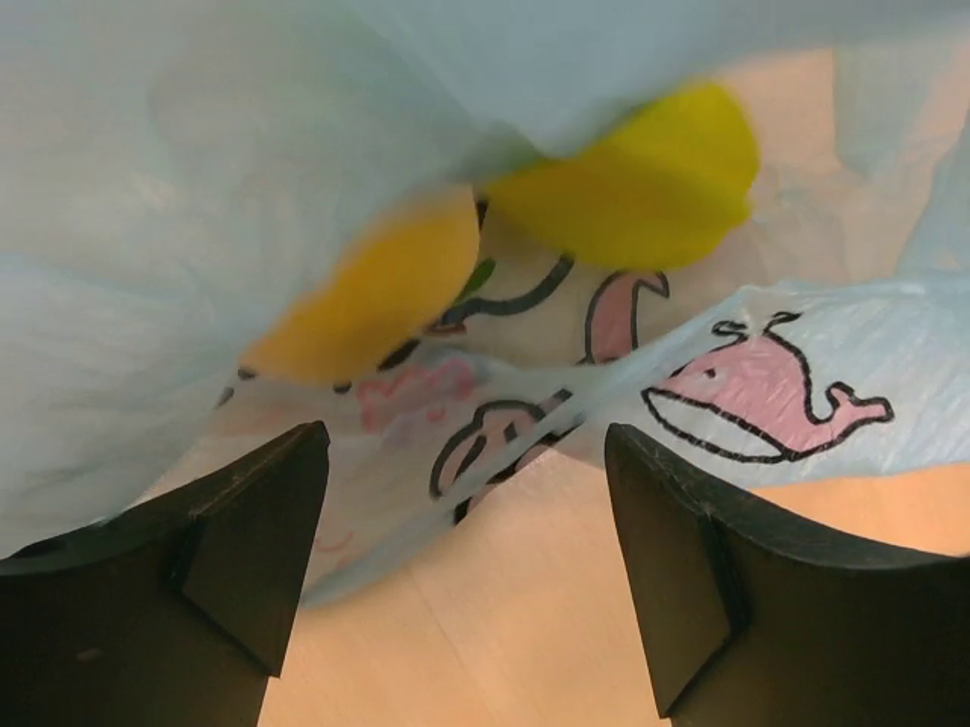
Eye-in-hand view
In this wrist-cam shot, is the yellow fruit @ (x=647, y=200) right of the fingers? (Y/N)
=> Y
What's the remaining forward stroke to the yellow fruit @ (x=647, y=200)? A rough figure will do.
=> That'd be 2 inches.
